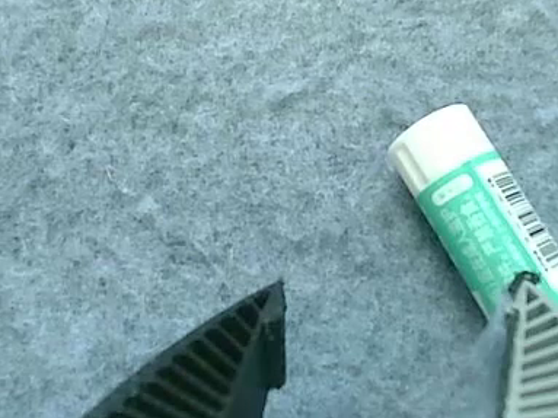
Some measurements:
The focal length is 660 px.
Q1. Would you say the point at x=297, y=93 is behind the green-and-white glue stick seen at x=493, y=230, depth-wise, from the camera's view? Reply YES or NO.
A1. YES

Q2. Which is at less depth: the point at x=487, y=198 or the point at x=95, y=258?
A2. the point at x=487, y=198

Q3. How far does the point at x=297, y=93 sit from the green-and-white glue stick seen at x=493, y=230?
A3. 2.3in

